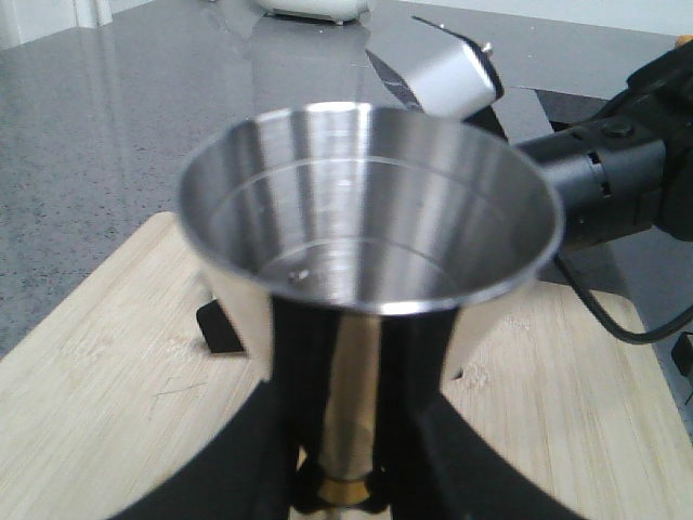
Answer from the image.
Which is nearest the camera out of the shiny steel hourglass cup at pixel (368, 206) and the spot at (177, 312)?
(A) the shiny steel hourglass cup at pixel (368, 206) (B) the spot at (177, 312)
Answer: A
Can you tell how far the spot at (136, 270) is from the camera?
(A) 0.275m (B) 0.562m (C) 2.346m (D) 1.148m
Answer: A
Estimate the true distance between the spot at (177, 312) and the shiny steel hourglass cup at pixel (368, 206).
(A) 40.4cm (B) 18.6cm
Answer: B
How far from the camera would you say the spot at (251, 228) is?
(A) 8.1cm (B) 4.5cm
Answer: A
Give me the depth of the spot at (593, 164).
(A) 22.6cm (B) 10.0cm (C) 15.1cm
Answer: A
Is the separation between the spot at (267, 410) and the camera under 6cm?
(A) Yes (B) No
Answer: B
